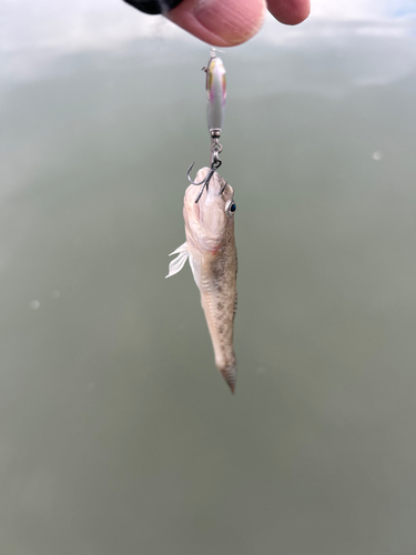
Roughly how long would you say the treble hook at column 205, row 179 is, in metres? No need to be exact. 0.02 m.
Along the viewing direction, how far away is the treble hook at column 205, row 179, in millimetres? 189 mm.
